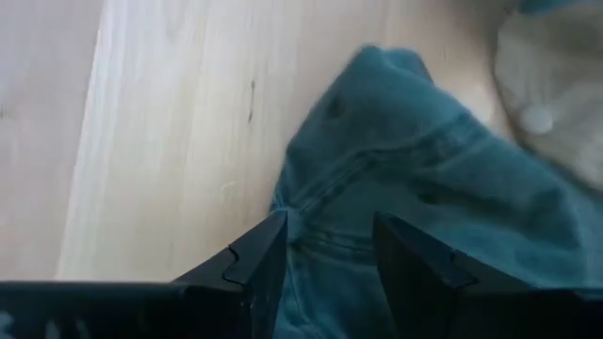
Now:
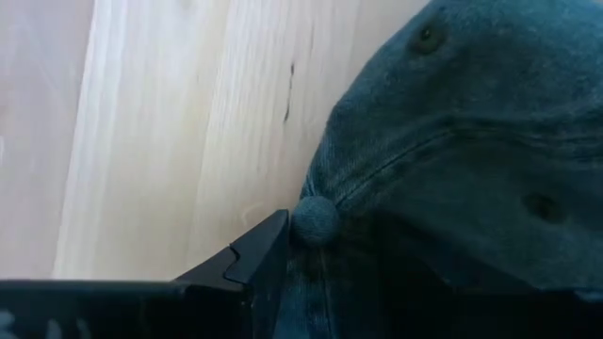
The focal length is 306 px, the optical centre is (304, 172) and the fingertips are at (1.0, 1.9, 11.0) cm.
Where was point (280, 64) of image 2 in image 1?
[243, 82]
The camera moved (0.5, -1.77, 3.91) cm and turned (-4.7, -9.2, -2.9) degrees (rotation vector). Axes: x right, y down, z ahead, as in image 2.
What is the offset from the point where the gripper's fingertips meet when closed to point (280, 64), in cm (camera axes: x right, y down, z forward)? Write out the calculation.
Same point in image 1: (243, 82)
Lens distortion: small
With the camera's turn undone = (243, 82) rotated by (4.7, 9.2, 2.9) degrees = (297, 54)
Parallax in x = 297 - 280 = 17 px
Pixels from centre = 297 - 304 = -7 px
Depth = (focal length × move right - pixels from centre × move ahead) / parallax = (306 × 0.5 - (-7) × 3.91) / 17 = (153 - (-27.37)) / 17 = 180.37 / 17 = 10.6 cm
Right of the camera = (x - centre x) × depth / focal length = (280 - 304) × 10.6 / 306 = -0.8 cm
Down from the camera = (y - centre y) × depth / focal length = (64 - 172) × 10.6 / 306 = -3.7 cm
From the fingertips = (right, down, depth) - fingertips = (-0.8, -3.7, 10.6) - (1.0, 1.9, 11.0) = (-1.8, -5.6, -0.4) cm
If I closed now, would that point be between the fingertips? no
